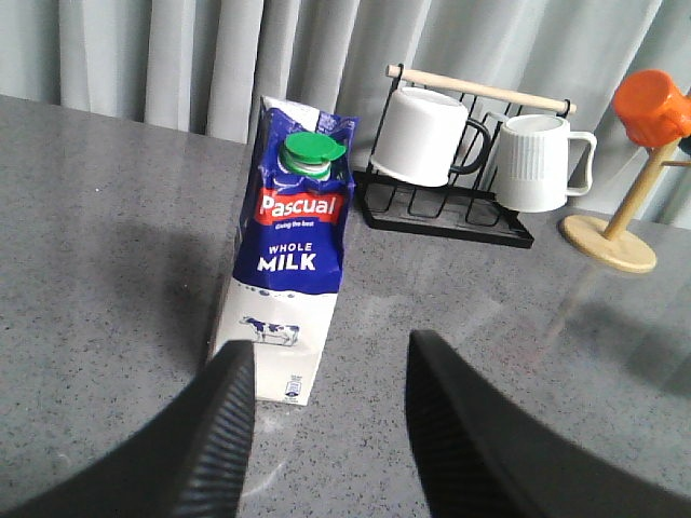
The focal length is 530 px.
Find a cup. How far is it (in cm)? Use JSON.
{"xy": [531, 180], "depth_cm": 62.9}
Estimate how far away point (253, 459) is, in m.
0.34
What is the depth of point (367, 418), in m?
0.39
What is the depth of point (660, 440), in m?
0.45
